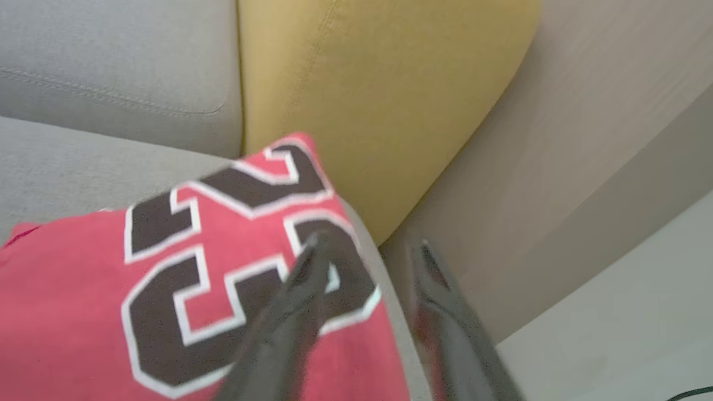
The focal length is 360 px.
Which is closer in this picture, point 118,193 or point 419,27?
point 118,193

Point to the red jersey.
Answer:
(28, 343)

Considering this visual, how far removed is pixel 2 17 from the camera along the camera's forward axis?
40.0 cm

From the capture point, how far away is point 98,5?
0.500m

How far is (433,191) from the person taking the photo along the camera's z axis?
62.3 cm

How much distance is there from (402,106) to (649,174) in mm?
307

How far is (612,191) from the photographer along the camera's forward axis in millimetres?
418

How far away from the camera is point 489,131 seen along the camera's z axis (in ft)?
1.770

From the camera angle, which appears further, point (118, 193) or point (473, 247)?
point (473, 247)

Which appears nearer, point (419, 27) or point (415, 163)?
point (419, 27)

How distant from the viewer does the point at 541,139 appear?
466 mm

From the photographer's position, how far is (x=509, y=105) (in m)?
0.513

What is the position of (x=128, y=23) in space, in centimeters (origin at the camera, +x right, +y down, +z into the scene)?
(-31.9, -24.7, 50.6)

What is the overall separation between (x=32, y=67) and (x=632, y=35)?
668 millimetres

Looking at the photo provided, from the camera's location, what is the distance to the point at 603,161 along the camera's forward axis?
1.307 feet

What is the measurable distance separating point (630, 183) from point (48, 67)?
2.231 feet

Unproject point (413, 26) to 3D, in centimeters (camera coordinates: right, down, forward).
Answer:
(6.4, -19.5, 40.7)

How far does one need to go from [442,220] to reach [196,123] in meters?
0.395
